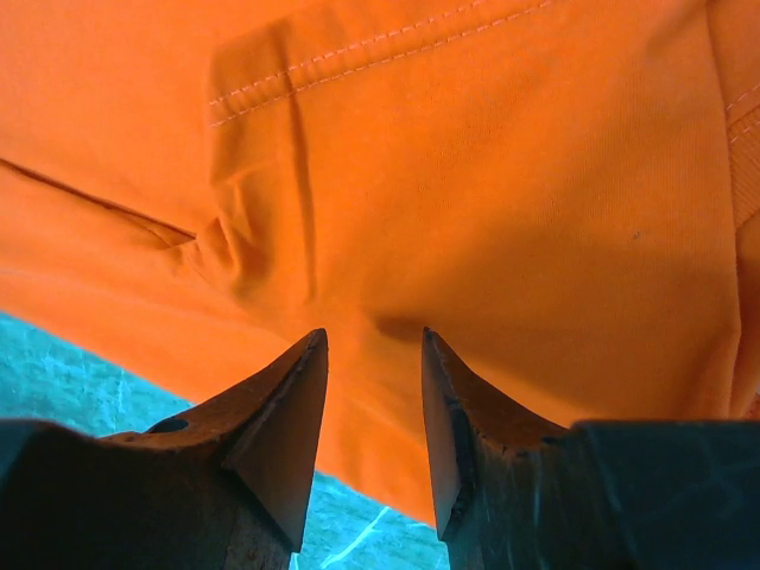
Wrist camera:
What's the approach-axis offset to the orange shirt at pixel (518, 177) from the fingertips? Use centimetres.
2.6 centimeters
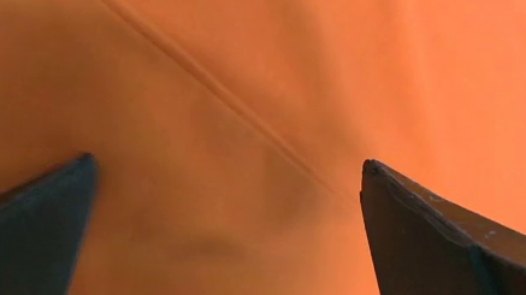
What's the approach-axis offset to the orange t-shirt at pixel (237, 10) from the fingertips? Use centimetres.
5.2 centimeters
